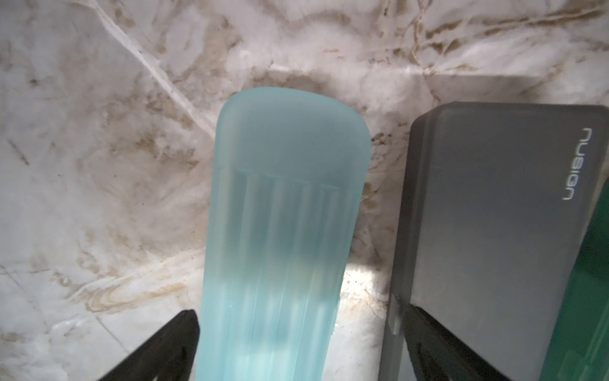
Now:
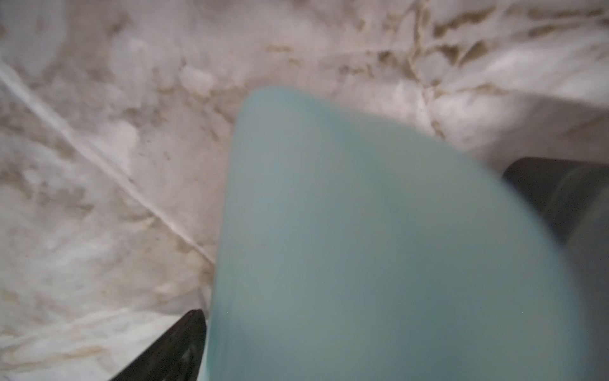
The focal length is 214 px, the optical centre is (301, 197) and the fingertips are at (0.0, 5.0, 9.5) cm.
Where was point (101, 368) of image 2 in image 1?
[178, 305]
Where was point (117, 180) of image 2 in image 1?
[217, 140]
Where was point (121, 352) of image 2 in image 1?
[197, 288]
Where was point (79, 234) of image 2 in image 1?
[184, 184]
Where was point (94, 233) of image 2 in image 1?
[195, 183]
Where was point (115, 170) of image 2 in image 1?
[217, 133]
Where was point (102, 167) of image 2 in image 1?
[210, 132]
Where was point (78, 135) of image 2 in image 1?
[197, 111]
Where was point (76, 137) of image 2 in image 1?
[196, 113]
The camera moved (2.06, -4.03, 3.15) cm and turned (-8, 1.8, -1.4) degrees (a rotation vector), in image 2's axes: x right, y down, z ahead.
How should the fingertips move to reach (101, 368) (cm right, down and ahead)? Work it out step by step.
In image 1: (178, 305)
Lens distortion: small
With the camera's turn undone = (178, 305) rotated by (8, -1.8, 1.4) degrees = (174, 268)
Shift in y = 268 - 368 = -100 px
Pixels from centre = 268 - 197 = 71 px
Depth = (focal length × move down - pixels from centre × move ahead) / shift = (214 × (-4.03) - 71 × 3.15) / (-100) = (-862.42 - 223.65) / (-100) = -1086.07 / (-100) = 10.9 cm
Right of the camera ≈ -10.3 cm
Down from the camera ≈ 8.2 cm
From the fingertips = (right, down, depth) - fingertips = (-10.3, 8.2, 10.9) - (0.0, 5.0, 9.5) = (-10.3, 3.2, 1.4) cm
Between the fingers? no
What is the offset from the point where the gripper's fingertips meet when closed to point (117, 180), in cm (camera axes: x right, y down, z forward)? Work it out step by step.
In image 1: (217, 140)
Lens distortion: small
With the camera's turn undone = (217, 140) rotated by (8, -1.8, 1.4) degrees = (207, 103)
Shift in x = 207 - 117 = 90 px
Pixels from centre = 207 - 301 = -94 px
Depth = (focal length × move right - pixels from centre × move ahead) / shift = (214 × 2.06 - (-94) × 3.15) / 90 = (440.84 - (-296.1)) / 90 = 736.94 / 90 = 8.2 cm
Right of the camera = (x - centre x) × depth / focal length = (117 - 301) × 8.2 / 214 = -7.1 cm
Down from the camera = (y - centre y) × depth / focal length = (180 - 197) × 8.2 / 214 = -0.7 cm
From the fingertips = (right, down, depth) - fingertips = (-7.1, -0.7, 8.2) - (0.0, 5.0, 9.5) = (-7.1, -5.7, -1.3) cm
Between the fingers? no
